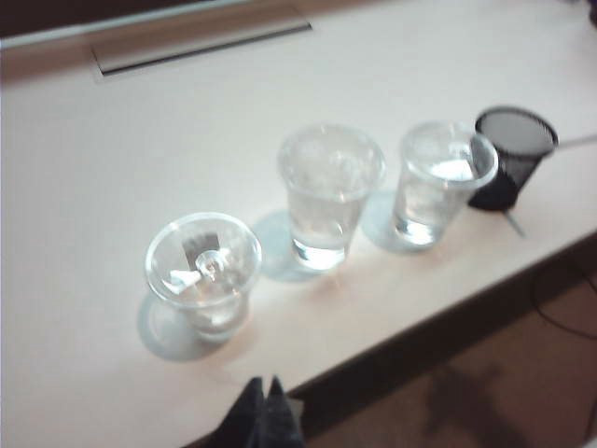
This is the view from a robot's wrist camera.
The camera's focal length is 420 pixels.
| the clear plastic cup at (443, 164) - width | 8.2 cm |
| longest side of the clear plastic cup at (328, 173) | 14.0 cm |
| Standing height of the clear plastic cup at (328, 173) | 14.7 cm |
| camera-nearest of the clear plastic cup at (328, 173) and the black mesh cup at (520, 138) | The clear plastic cup |
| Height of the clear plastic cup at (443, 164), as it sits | 12.3 cm |
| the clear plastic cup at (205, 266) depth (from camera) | 36.5 cm |
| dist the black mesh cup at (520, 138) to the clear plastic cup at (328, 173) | 27.8 cm |
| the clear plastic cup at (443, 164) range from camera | 41.9 cm |
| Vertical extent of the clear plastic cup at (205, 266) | 10.8 cm |
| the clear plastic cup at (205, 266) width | 10.2 cm |
